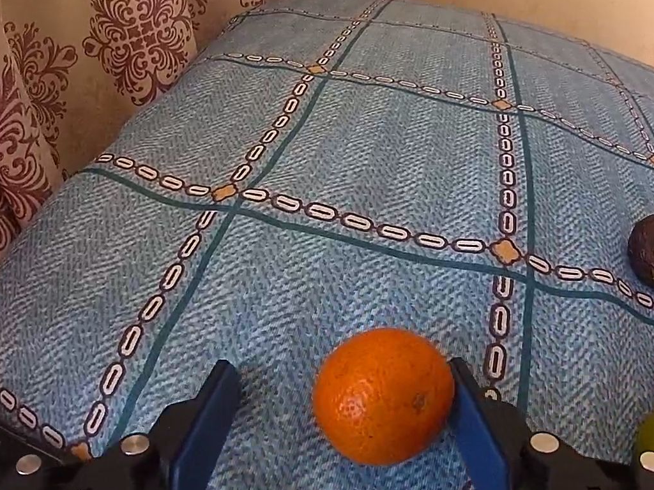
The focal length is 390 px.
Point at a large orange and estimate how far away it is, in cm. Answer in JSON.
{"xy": [383, 395], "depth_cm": 9.1}
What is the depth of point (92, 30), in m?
0.237
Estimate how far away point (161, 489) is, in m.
0.064
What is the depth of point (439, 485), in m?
0.104
